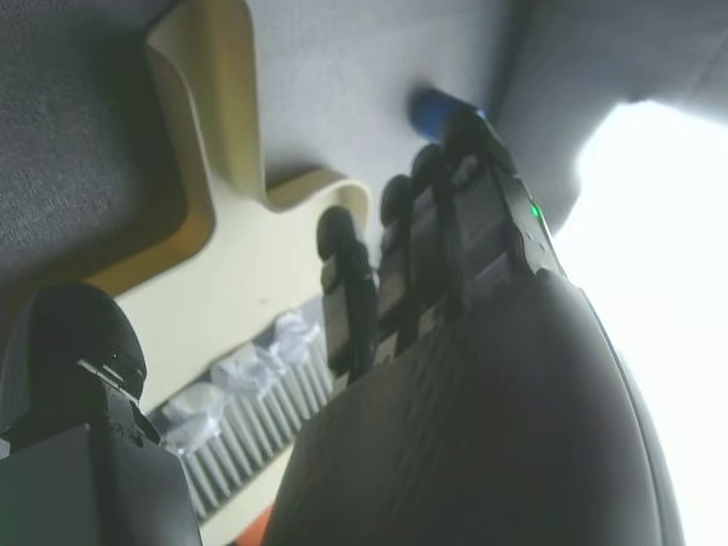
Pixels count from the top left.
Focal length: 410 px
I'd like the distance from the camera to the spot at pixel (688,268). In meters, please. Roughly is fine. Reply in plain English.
In camera coordinates, the spot at pixel (688,268) has a depth of 0.31 m.
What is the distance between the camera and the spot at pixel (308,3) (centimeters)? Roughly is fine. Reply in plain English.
The spot at pixel (308,3) has a depth from the camera of 16 cm.
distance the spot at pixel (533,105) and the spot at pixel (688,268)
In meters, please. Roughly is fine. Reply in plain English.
The straight-line distance between the spot at pixel (533,105) and the spot at pixel (688,268) is 0.18 m.
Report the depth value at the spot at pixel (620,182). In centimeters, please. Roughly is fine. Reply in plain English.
The spot at pixel (620,182) has a depth from the camera of 31 cm.
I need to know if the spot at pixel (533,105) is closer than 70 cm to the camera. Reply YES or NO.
YES.
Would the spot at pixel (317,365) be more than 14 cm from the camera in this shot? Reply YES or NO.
YES.
